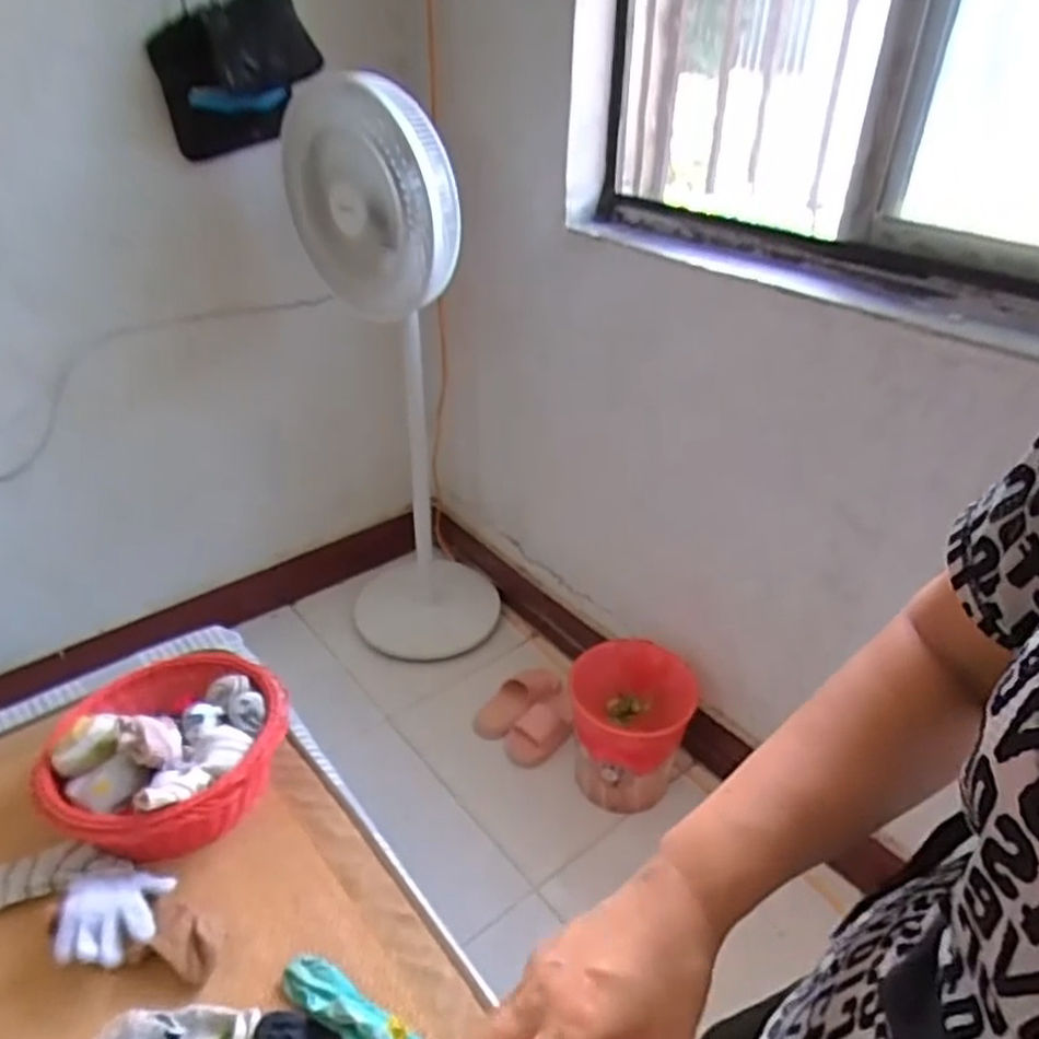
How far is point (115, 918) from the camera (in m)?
0.777
